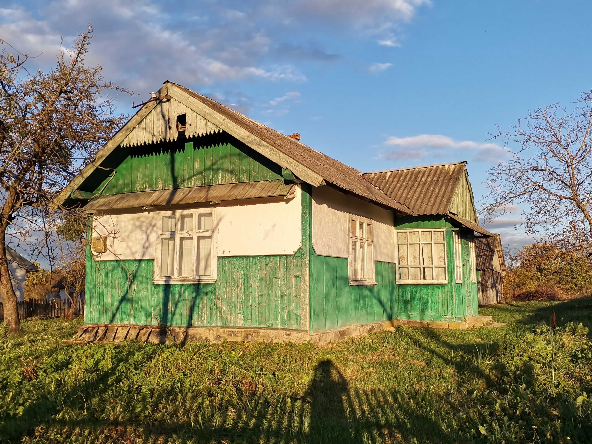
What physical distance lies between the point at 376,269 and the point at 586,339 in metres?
6.42

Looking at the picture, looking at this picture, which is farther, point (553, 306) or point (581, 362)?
point (553, 306)

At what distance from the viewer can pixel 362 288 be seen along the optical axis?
40.9ft

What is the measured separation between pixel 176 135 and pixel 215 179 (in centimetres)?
132

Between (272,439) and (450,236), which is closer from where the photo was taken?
(272,439)

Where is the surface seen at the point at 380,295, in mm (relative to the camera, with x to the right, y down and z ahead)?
(2307, 2006, 13532)

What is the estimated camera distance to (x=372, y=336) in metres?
11.7

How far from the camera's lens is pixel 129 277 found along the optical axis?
39.4ft

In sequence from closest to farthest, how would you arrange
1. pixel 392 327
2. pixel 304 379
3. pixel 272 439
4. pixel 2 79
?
pixel 272 439 → pixel 2 79 → pixel 304 379 → pixel 392 327

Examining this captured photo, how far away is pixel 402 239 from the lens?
49.1 ft

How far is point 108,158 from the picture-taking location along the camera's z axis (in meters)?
12.4

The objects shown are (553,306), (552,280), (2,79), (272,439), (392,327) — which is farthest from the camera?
(552,280)

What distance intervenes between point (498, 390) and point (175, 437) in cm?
400

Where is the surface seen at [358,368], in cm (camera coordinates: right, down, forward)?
(104, 244, 826)

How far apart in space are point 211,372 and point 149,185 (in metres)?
5.85

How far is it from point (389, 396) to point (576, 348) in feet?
8.81

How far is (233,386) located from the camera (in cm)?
709

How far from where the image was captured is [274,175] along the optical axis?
422 inches

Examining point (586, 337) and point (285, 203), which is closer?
point (586, 337)

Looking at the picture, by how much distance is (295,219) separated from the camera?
10.3 meters

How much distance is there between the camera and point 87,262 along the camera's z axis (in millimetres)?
12396

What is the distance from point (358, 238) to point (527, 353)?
618cm

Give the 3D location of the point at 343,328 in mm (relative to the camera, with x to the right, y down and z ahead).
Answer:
(1072, 2397, 11181)
